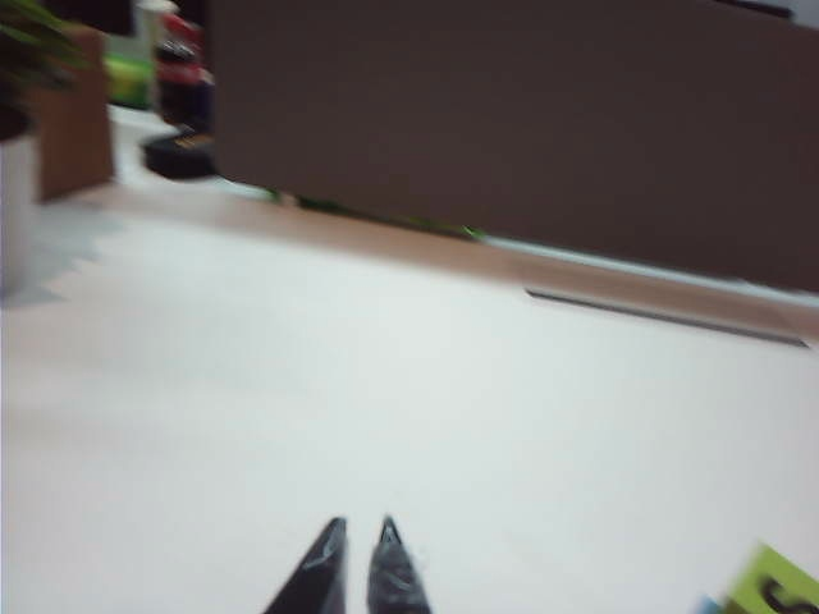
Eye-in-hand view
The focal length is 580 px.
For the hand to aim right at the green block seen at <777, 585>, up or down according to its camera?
down
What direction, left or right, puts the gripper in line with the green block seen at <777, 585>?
right
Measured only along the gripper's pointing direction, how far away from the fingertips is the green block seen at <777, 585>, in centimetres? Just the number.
11.5
